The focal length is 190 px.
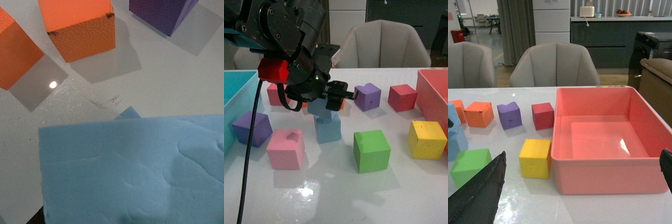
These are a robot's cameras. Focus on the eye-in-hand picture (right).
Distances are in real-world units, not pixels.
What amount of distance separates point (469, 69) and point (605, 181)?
100.5 cm

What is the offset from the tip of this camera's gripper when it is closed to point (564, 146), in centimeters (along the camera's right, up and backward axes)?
(0.4, -7.2, -40.8)

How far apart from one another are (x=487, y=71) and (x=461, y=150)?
647 mm

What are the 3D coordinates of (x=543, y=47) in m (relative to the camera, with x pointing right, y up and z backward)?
(-0.092, 0.369, -1.063)

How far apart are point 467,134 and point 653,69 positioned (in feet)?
4.95

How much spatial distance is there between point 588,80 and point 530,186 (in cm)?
73.6

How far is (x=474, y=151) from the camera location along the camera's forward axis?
15.72 inches

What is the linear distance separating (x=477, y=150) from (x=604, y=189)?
0.28 meters

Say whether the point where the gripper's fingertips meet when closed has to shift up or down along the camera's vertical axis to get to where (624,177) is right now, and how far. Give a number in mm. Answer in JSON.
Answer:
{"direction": "down", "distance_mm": 99}

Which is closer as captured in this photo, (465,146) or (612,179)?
(612,179)

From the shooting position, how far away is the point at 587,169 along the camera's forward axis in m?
0.33

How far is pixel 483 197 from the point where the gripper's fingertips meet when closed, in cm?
4.8

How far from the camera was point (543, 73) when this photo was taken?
1.10 metres

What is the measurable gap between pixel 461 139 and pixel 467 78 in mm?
724

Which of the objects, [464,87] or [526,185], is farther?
[464,87]

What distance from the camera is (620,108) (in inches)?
24.72

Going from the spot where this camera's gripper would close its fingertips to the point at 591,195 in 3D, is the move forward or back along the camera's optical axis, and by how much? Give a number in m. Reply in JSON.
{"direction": "forward", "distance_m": 0.275}

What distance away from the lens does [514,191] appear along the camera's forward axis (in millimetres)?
386

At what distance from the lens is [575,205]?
14.06 inches

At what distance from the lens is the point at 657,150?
1.390ft

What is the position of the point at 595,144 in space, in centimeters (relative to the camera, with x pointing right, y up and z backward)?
(9.9, -9.0, -51.3)

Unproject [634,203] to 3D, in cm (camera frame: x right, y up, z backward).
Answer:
(14.6, -17.9, -35.8)

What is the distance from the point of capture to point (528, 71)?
41.43 inches

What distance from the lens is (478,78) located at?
1.05 m

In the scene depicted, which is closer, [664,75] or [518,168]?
[518,168]

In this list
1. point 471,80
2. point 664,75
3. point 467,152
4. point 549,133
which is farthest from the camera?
point 664,75

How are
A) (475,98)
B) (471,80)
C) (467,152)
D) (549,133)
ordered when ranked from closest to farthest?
(467,152) → (549,133) → (475,98) → (471,80)
